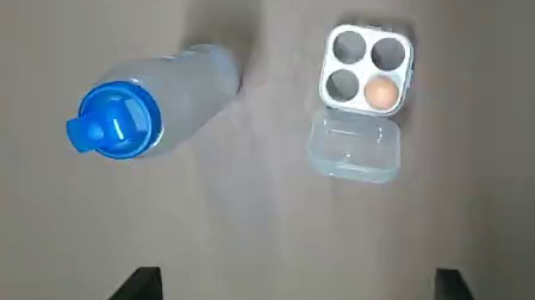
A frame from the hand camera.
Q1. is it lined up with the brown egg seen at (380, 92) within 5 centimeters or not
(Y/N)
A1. N

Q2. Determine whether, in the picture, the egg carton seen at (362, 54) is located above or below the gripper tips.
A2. The egg carton seen at (362, 54) appears above the gripper tips in the picture.

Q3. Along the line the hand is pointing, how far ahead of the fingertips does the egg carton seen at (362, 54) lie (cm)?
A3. It's 42.7 centimeters.

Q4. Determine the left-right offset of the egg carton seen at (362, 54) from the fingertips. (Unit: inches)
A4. Around 1.8 inches right.

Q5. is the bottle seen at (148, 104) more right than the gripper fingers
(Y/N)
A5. N

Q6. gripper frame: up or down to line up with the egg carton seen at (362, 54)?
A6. You'd move up.

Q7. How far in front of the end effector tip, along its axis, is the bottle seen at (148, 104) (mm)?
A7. Around 217 millimeters forward.

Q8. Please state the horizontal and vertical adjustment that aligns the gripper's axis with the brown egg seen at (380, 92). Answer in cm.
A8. Shift 6.6 centimeters right and 4.0 centimeters up.

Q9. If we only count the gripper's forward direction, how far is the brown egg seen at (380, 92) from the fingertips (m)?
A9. Still 0.402 meters.

